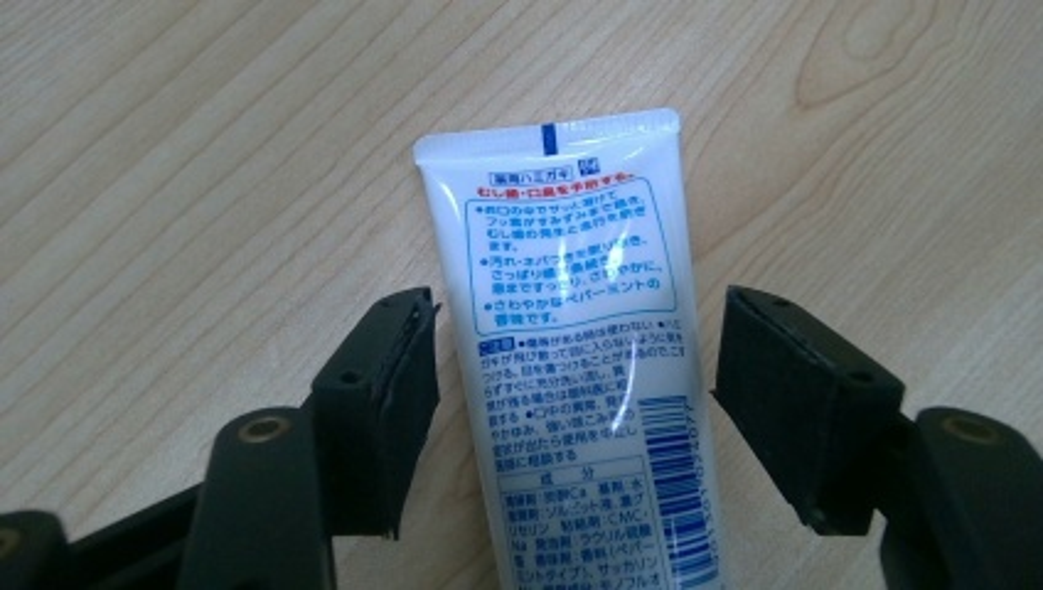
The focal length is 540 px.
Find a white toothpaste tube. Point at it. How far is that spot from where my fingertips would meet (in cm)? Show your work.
Where the fingertips would meet: at (567, 330), depth ≈ 11.4 cm
White toothpaste tube: at (554, 197), depth ≈ 12.1 cm
Ahead = object depth - fingertip depth = 12.1 - 11.4 = 0.7 cm
Right of the fingertips ≈ -0.2 cm
Down from the fingertips ≈ -2.9 cm
Distance = √(ahead² + right² + down²) = √(0.7² + (-0.2)² + (-2.9)²) = 3.0 cm
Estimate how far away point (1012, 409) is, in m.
0.126
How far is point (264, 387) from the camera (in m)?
0.123
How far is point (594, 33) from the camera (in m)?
0.136
